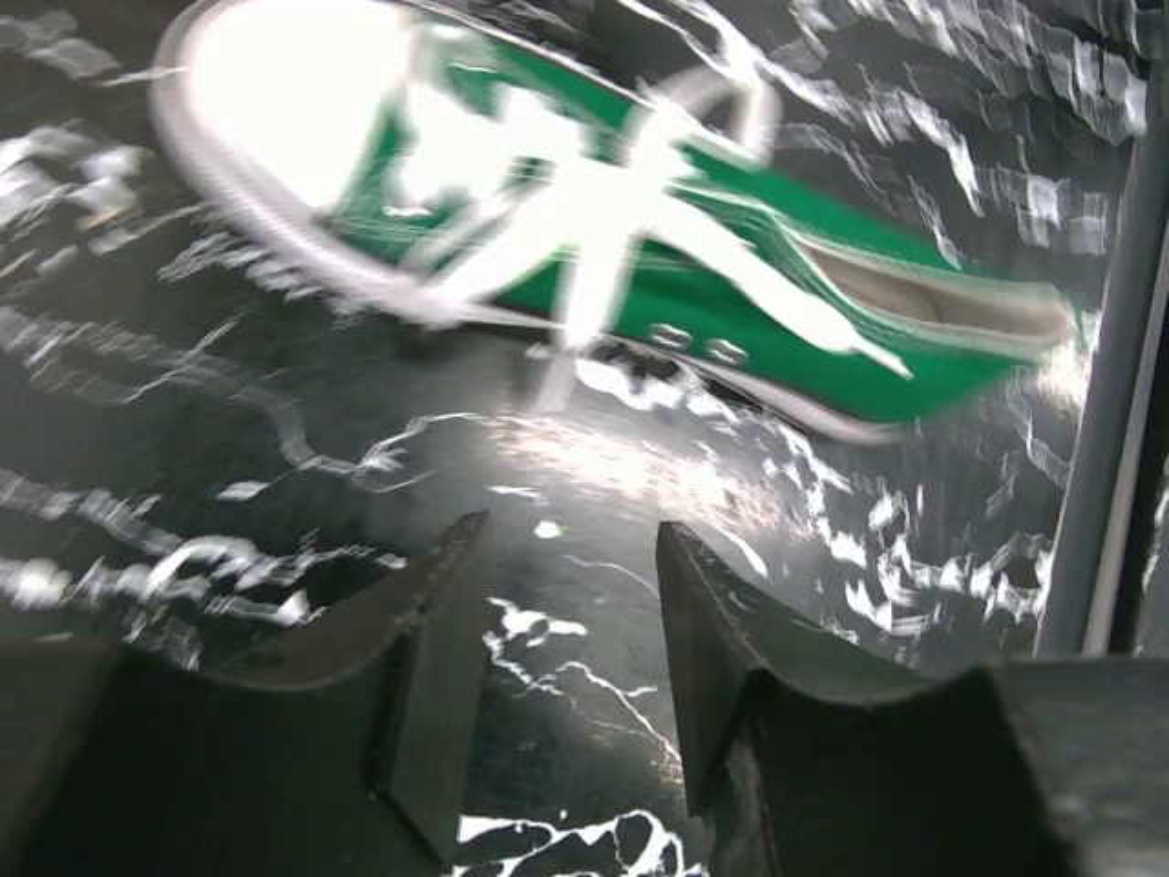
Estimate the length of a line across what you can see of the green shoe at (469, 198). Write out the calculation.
Actual span ~ 23.8 cm
Edges: (180, 165), (937, 252)
Apparent span = sqrt((937 - 180)**2 + (252 - 165)**2) = 762 px
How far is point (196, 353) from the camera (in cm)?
21.8
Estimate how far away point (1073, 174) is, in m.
0.295
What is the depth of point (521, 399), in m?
0.238
